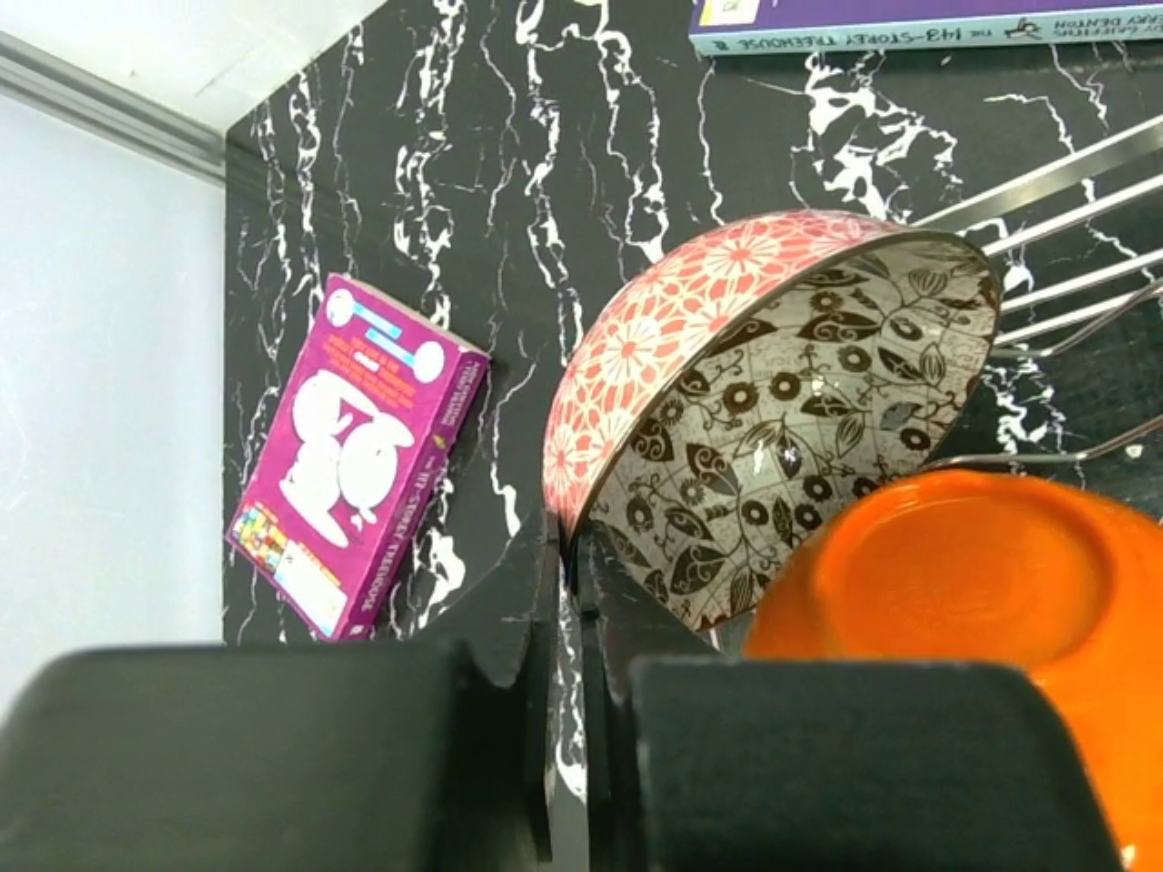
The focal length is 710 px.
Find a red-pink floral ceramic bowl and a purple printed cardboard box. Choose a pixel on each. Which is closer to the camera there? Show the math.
Red-pink floral ceramic bowl: at (782, 371), depth ~ 20.7 cm
Purple printed cardboard box: at (382, 386), depth ~ 41.9 cm
Comparison: 20.7 < 41.9
Closer to the camera: red-pink floral ceramic bowl
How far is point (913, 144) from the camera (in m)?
0.290
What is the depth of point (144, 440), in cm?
53.2
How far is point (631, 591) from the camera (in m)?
0.103
